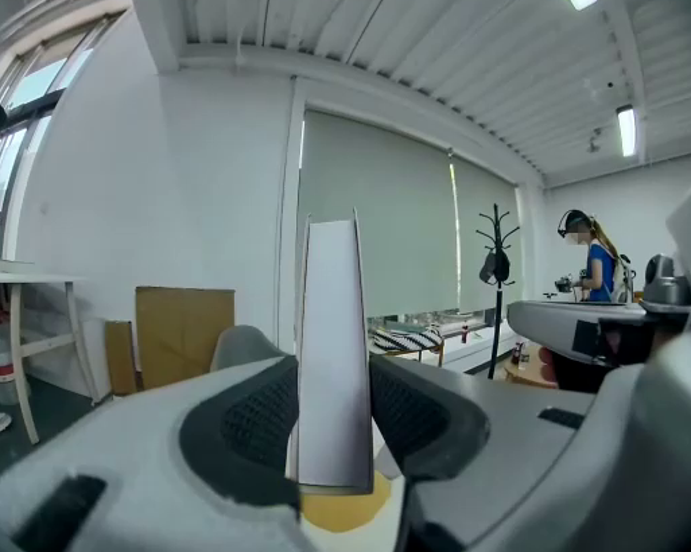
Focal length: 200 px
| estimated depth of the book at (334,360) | 0.11 m |
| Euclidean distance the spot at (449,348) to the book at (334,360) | 2.23 m |
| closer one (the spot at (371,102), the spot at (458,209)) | the spot at (371,102) |
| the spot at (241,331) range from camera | 1.09 m |
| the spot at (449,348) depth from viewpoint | 1.93 m |
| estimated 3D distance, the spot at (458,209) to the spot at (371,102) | 1.46 m |
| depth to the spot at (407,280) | 1.82 m |
